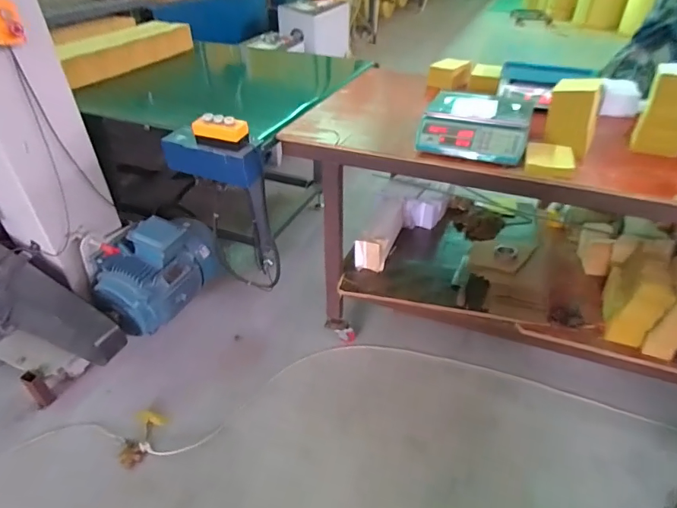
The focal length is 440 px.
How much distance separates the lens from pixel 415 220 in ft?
6.20

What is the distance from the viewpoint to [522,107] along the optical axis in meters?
1.25

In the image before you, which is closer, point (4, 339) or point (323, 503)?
point (323, 503)

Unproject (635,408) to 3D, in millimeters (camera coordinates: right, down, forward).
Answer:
(990, 515, 1457)

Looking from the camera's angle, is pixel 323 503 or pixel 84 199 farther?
pixel 84 199

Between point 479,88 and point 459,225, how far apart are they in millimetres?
566

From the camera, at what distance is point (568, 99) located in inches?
46.88

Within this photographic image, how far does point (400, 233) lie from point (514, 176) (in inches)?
31.34

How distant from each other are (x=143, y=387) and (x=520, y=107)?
5.506 feet

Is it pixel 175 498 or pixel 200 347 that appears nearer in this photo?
pixel 175 498

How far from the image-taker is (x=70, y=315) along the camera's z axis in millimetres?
1611

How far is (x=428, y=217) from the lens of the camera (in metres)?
1.89

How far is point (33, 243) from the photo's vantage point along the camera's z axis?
4.965 feet

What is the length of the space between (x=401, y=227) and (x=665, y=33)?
1.18 m

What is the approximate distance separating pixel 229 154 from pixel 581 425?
1322 millimetres

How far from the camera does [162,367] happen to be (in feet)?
5.84

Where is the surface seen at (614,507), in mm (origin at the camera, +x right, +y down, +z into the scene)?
(781, 718, 1238)

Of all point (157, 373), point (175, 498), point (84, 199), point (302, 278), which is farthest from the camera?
point (302, 278)

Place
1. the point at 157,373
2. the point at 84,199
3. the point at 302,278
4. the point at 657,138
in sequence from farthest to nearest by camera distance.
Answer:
the point at 302,278 → the point at 157,373 → the point at 84,199 → the point at 657,138

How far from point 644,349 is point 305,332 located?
1363mm

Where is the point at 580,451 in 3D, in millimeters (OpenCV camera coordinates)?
(714, 583, 1292)

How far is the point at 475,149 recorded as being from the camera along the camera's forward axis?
1.22 metres

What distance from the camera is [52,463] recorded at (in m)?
1.39
